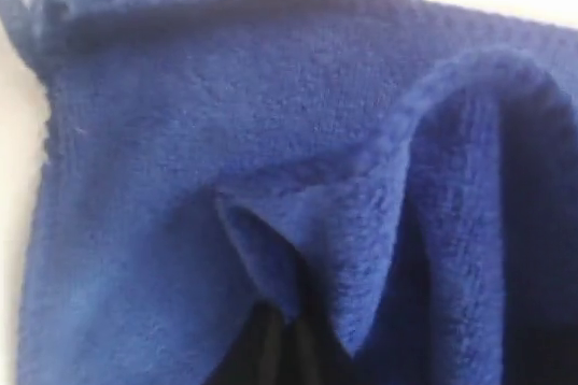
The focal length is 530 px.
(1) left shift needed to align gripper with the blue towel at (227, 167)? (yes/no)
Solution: Yes
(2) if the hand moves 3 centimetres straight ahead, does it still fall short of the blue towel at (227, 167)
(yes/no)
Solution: No
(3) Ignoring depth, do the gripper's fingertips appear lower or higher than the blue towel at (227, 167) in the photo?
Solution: Lower
